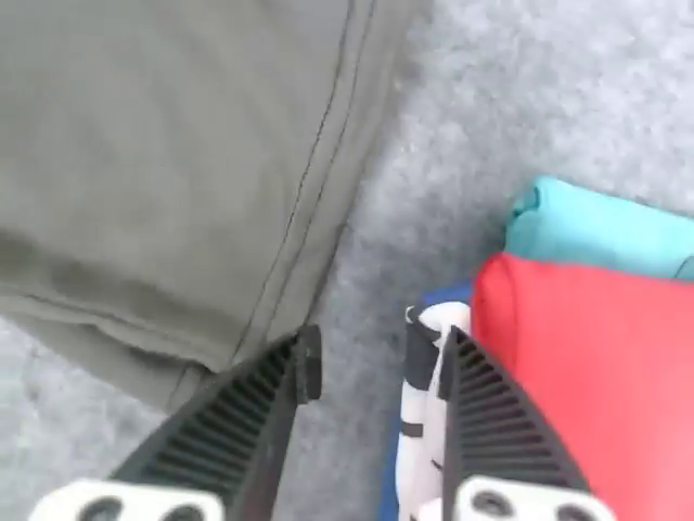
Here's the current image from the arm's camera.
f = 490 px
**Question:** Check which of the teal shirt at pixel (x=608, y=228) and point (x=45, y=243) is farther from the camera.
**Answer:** I'd go with the teal shirt at pixel (x=608, y=228).

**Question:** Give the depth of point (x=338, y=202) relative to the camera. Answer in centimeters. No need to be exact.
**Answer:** That's 19 cm.

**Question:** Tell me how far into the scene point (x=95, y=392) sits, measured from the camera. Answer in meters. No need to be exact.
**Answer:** Roughly 0.18 m from the viewpoint.

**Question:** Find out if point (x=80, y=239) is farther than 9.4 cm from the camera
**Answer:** Yes

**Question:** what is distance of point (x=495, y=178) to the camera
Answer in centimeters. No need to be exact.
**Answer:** Looks like 21 cm.

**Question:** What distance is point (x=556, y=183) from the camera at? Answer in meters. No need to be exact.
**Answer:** I'd say 0.19 m.

